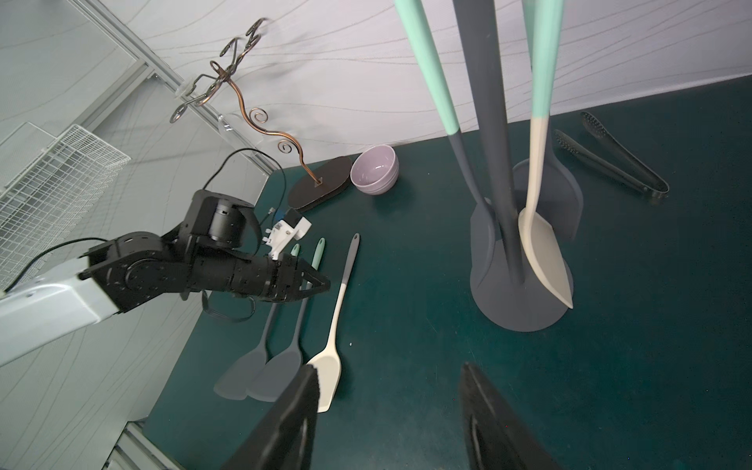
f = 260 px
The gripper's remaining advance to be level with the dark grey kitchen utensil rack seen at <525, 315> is 226mm.
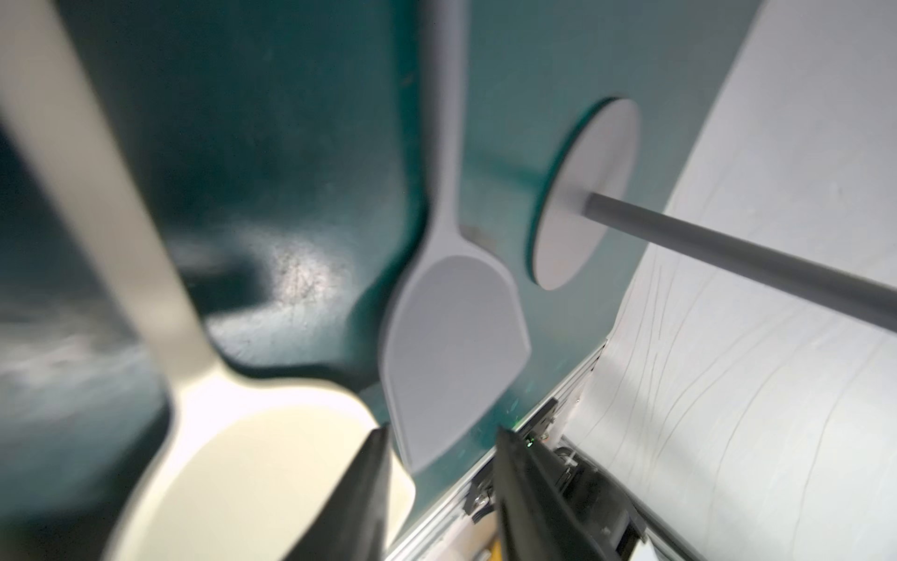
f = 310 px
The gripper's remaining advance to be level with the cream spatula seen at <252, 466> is 13mm.
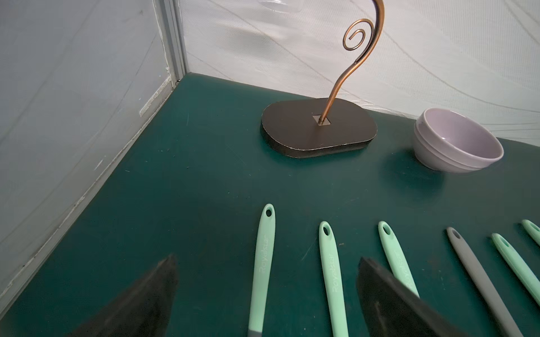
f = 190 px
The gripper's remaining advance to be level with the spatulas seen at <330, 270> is 63mm.
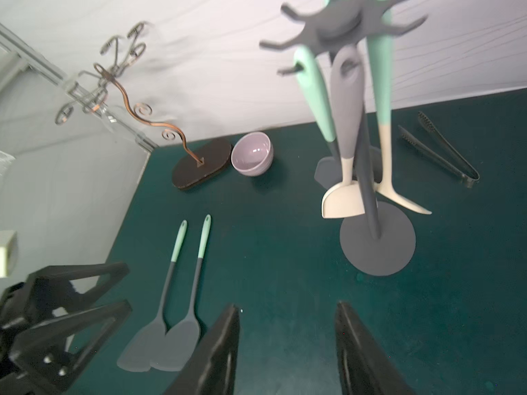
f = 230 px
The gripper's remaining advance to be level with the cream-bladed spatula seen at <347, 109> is 126mm.
